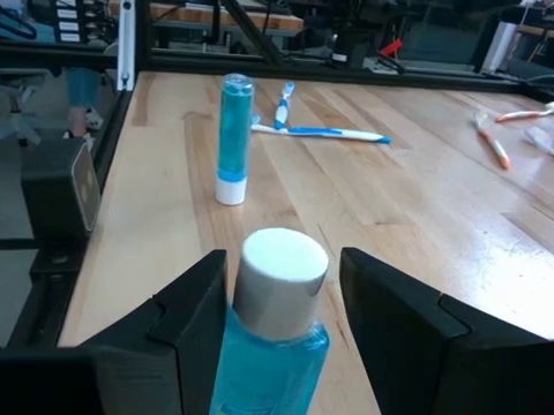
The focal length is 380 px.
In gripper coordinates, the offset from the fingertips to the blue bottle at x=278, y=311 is 0.5 centimetres to the left, 0.0 centimetres down and 2.1 centimetres back.
